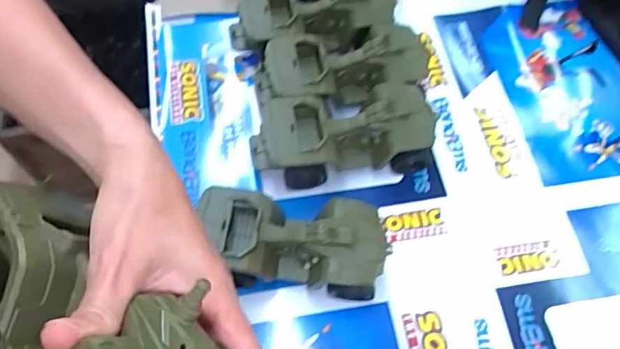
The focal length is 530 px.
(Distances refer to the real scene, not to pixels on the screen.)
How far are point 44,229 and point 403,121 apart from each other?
1.189ft

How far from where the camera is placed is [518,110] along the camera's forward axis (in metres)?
0.622

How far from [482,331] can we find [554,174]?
19.9cm

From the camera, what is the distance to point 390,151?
1.735 feet

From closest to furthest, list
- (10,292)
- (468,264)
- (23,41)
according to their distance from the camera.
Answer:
(10,292) < (23,41) < (468,264)

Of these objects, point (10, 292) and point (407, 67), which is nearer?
point (10, 292)

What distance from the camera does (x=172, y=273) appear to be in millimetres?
253

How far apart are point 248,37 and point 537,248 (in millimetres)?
377

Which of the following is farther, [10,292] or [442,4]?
[442,4]

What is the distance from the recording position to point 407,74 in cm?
56.0

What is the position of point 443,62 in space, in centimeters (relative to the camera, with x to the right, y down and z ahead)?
(16.2, -13.6, 64.9)

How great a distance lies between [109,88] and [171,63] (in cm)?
36.9

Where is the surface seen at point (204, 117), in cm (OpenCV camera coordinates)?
(-12.0, -6.5, 60.6)

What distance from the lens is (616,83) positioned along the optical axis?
64.1 cm

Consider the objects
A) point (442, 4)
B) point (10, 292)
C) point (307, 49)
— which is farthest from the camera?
point (442, 4)

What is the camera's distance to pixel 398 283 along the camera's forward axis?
0.525 meters

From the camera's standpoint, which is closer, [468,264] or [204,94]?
[468,264]

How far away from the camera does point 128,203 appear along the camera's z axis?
0.251 meters

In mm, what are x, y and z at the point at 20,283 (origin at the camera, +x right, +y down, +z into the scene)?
(-128, 48, 235)

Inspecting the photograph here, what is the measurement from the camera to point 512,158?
23.17 inches

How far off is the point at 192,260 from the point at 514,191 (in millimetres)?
420

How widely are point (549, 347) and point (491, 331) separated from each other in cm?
5.5

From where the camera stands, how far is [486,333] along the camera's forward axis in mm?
506
